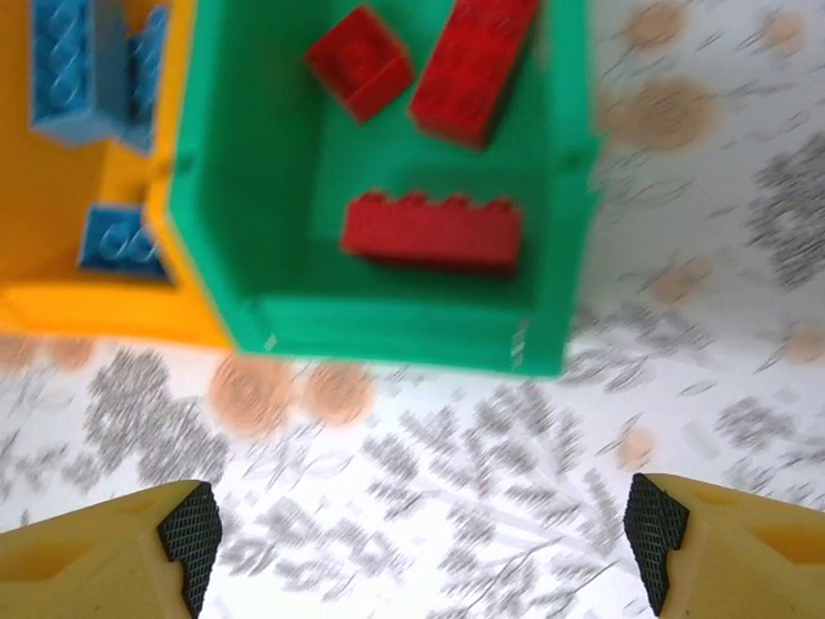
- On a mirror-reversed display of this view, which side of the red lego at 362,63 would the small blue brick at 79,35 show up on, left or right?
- Right
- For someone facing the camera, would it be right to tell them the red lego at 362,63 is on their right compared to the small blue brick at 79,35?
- No
